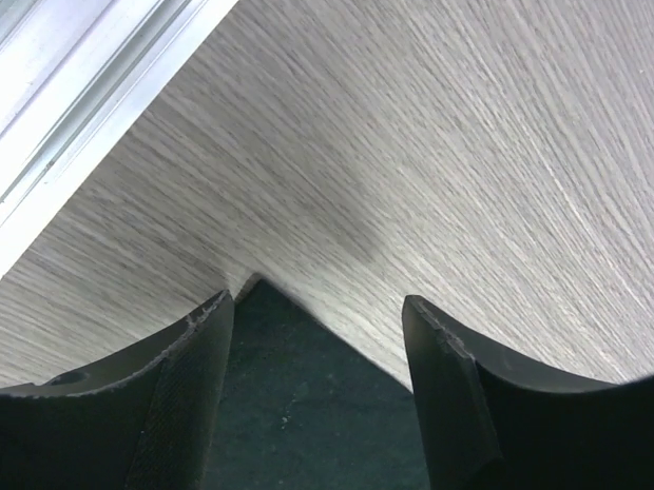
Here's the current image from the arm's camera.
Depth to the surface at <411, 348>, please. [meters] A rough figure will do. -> 0.13
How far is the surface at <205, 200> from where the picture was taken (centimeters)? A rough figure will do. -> 14
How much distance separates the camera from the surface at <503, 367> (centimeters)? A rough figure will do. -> 8
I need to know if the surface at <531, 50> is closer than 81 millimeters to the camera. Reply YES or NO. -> NO
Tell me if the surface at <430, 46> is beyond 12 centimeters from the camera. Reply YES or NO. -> YES
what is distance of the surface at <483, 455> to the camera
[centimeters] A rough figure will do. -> 7
